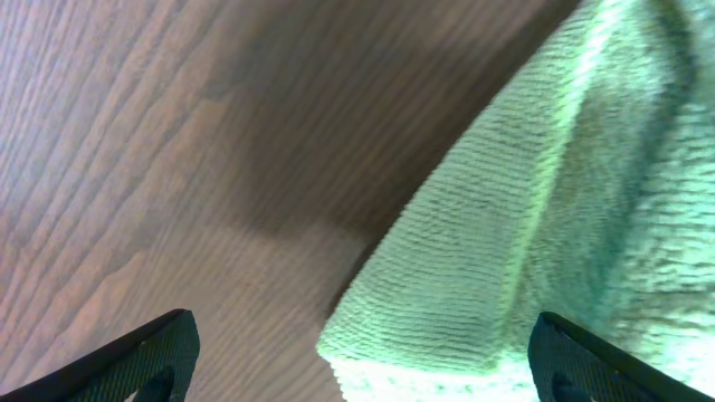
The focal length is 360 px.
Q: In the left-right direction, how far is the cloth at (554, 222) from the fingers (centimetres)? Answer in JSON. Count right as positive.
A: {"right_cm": 5.3}
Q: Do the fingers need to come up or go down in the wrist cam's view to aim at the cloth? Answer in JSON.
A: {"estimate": "up"}
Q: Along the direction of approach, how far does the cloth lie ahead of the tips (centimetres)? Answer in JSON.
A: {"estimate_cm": 1.4}
